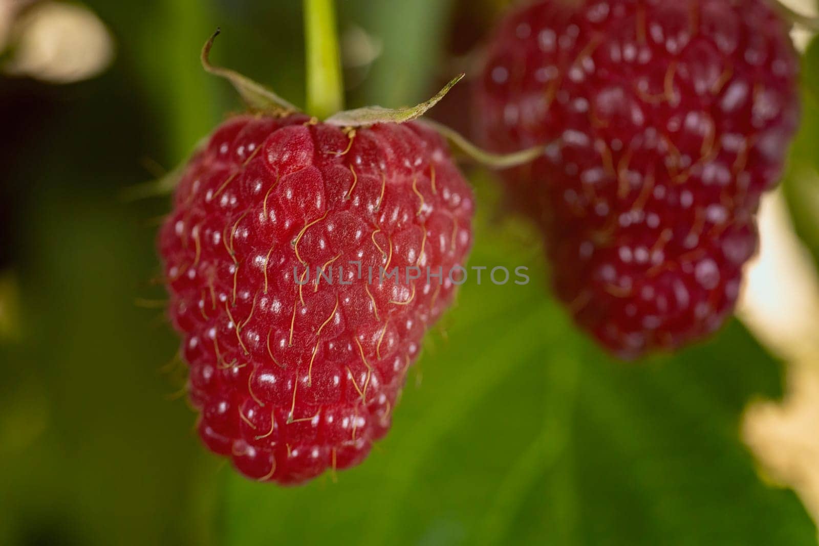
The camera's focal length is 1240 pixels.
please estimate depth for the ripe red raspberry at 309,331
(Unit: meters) Its depth is about 0.079 m.
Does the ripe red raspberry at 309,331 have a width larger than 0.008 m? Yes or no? yes
